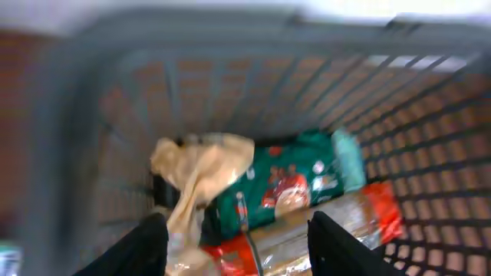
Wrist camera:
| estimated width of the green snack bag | 9.2cm. |
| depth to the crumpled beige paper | 31.3cm. |
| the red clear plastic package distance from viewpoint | 34.9cm. |
